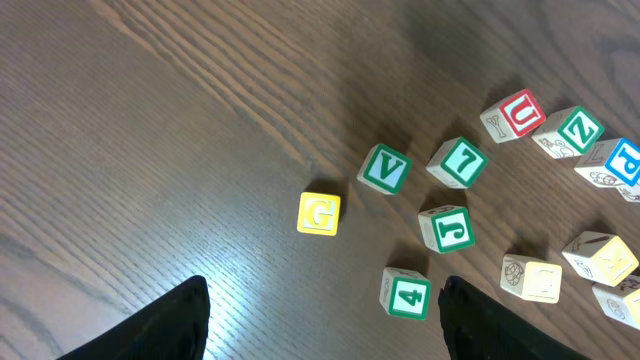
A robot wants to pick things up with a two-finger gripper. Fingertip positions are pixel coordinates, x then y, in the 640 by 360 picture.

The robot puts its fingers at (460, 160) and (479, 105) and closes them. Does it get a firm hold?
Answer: No

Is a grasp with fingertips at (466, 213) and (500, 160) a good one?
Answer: No

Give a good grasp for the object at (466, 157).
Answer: [[424, 193], [479, 139]]

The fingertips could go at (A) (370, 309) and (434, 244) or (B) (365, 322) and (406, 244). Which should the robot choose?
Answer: B

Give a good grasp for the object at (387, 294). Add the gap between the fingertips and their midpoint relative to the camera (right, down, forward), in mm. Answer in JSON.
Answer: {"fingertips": [[359, 319], [441, 260]], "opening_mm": 85, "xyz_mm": [65, 91, 270]}

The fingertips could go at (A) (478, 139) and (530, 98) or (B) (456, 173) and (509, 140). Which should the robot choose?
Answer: A

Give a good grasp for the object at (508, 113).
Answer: [[480, 151], [527, 86]]

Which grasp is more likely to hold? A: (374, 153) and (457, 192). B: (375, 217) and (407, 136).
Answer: B

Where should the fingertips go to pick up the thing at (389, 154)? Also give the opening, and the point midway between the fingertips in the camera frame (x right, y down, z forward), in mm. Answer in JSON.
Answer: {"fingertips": [[351, 154], [407, 186]], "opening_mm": 54, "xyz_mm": [48, -8, 272]}

